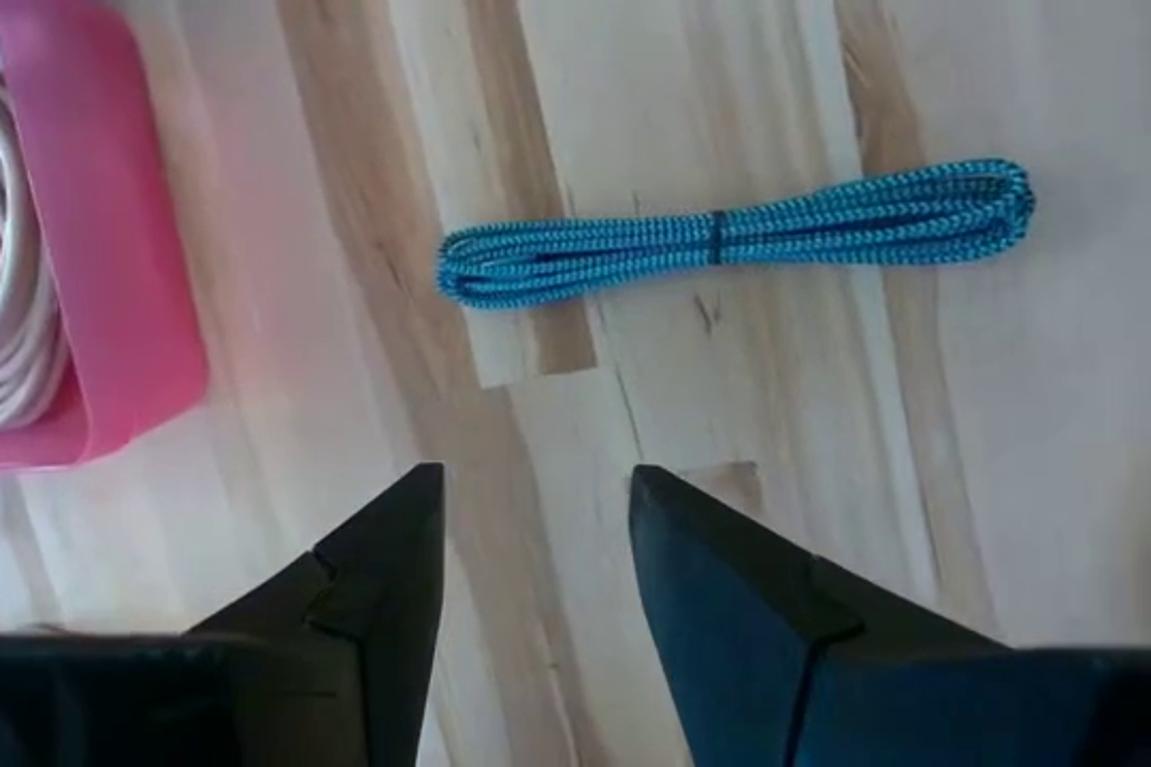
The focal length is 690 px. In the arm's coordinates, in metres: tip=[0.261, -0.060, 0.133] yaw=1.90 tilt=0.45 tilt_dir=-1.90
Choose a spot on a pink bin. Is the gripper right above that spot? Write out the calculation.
Pink bin: at (109, 254)
Going straight down, the gripper lands at: (648, 414)
Offset right in the picture ≈ -0.189 m
Offset up in the picture ≈ 0.058 m
Picture right, in the arm's axes = (cos(yaw), sin(yaw)) = (cos(1.90), sin(1.90)) = (-0.323, 0.946)
Picture up, in the arm's axes = (-sin(yaw), cos(yaw)) = (-0.946, -0.323)
Move = offset right × picture right + offset up × picture up = -0.189 × (-0.323, 0.946) + 0.058 × (-0.946, -0.323) = (0.006, -0.198) m
New position = tip + move = (0.261, -0.060) + (0.006, -0.198) = (0.267, -0.258) m
Distance to move = √(0.006² + (-0.198)²) = 0.198 m
Lined up (within 0.02 m)? 0.198 ≥ 0.02, so no
